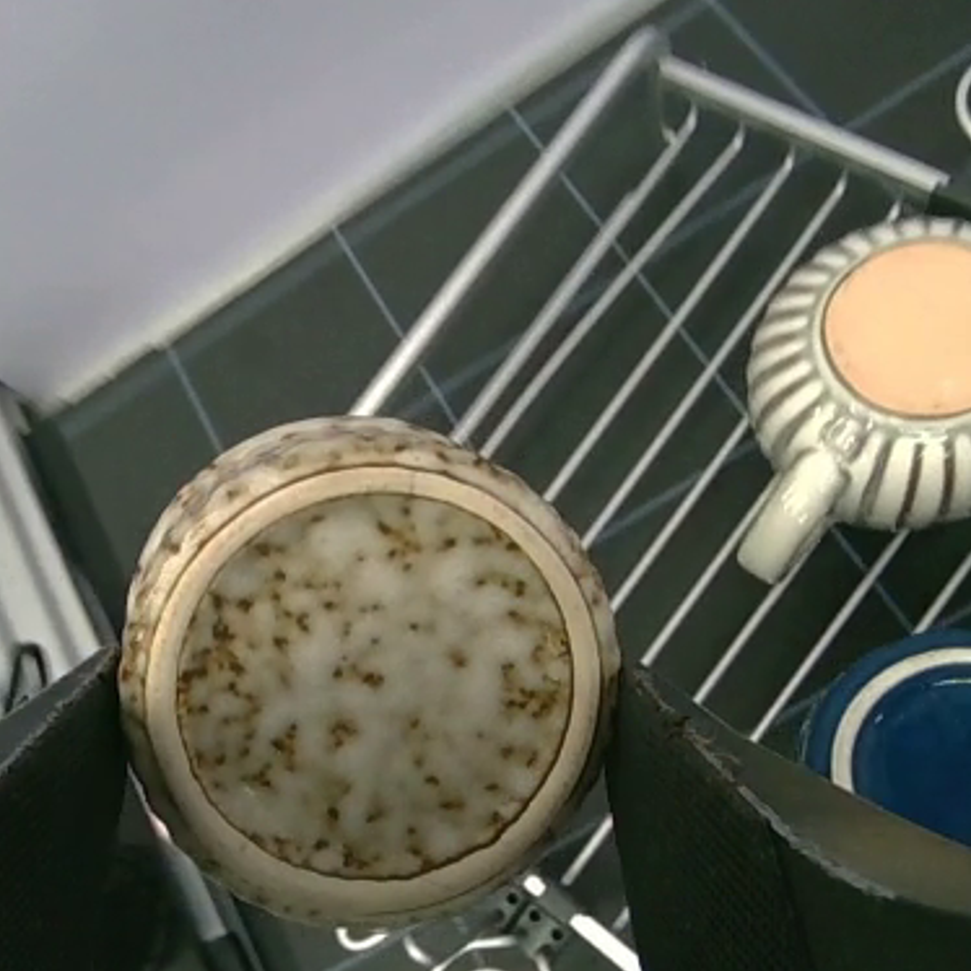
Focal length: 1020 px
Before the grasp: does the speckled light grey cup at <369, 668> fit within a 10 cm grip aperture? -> yes
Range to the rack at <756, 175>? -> around 46.7 cm
